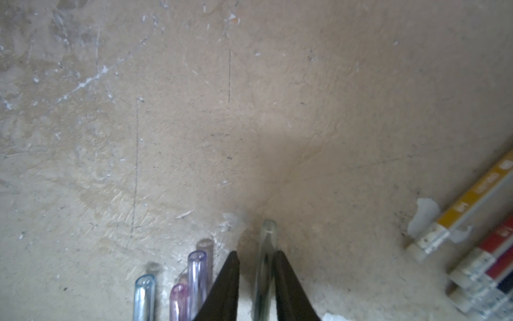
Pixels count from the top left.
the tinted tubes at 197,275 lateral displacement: 3.3 centimetres to the left
